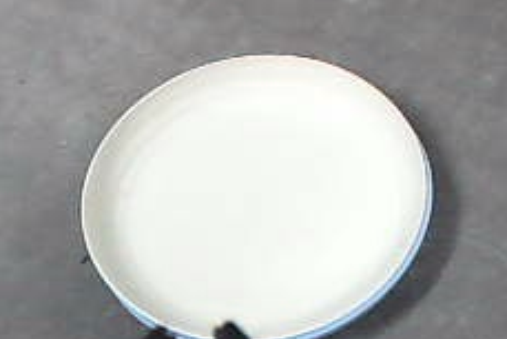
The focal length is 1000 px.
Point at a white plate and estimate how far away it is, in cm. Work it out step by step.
Location: (257, 198)
Edge pixels: (83, 202), (430, 202)
Size in pixels = 430 − 83 = 347 px
Actual size ≈ 20.5 cm
Distance = focal length × actual size / size in pixels = 1000 × 20.5 / 347 = 59.1 cm
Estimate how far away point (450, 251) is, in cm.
54.7
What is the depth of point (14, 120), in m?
0.70
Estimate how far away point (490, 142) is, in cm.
58.9
